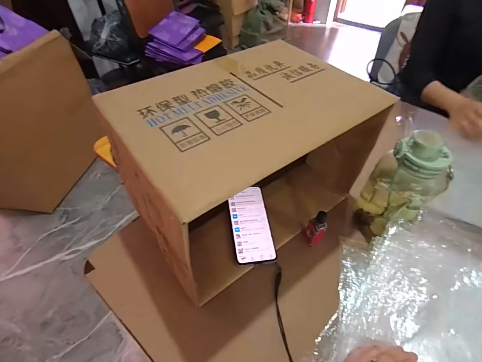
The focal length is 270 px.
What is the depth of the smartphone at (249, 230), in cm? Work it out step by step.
Opposite edges: (244, 189), (258, 263)
Actual span across the view ≈ 14.4 cm
Span in the image = √((258 − 244)² + (263 − 189)²) = 75 px
Distance from the camera = focal length × actual span / span in the image = 270 × 14.4 / 75 = 51.8 cm
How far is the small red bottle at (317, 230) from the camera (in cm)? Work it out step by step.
Opposite edges: (325, 211), (307, 243)
Actual span across the view ≈ 6.7 cm
Span in the image = √((325 − 307)² + (243 − 211)²) = 37 px
Distance from the camera = focal length × actual span / span in the image = 270 × 6.7 / 37 = 48.9 cm
